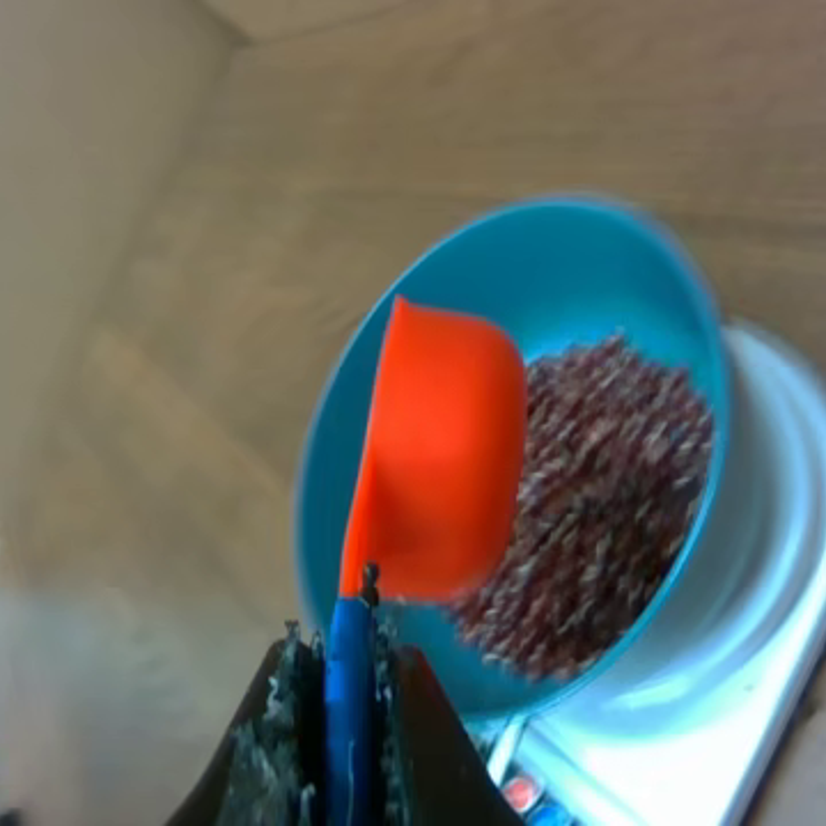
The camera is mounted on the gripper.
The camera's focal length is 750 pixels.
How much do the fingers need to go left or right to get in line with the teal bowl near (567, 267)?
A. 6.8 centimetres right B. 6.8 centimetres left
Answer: A
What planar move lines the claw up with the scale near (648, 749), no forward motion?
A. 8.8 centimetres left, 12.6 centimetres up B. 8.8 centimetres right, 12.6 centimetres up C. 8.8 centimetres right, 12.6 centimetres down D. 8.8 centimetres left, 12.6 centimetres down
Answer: C
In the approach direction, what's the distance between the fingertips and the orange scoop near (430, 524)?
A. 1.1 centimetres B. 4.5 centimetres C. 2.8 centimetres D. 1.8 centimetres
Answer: B
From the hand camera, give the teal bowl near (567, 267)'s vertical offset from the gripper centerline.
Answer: 0.9 centimetres up
